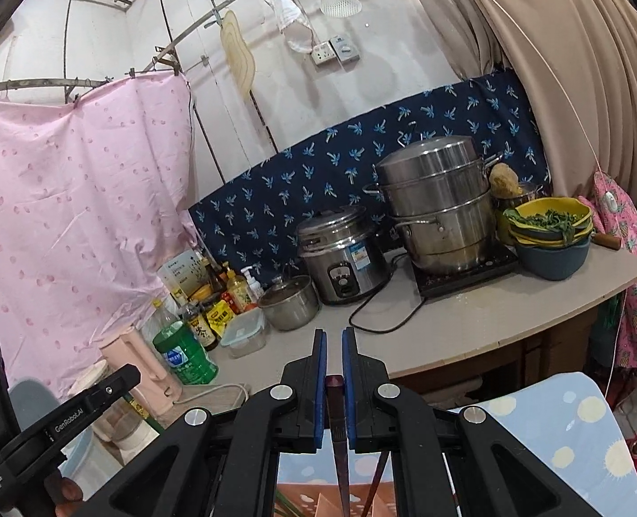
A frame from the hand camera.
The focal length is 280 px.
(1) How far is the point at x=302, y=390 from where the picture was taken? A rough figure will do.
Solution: 3 inches
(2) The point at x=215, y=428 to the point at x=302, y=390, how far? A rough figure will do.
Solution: 1 inch
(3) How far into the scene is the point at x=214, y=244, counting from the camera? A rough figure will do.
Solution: 46 inches
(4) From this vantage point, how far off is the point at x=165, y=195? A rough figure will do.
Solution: 38 inches
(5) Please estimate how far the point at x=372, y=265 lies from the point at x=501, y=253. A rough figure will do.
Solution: 15 inches
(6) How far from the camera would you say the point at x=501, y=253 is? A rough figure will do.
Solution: 24 inches
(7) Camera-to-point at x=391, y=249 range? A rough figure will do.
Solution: 41 inches
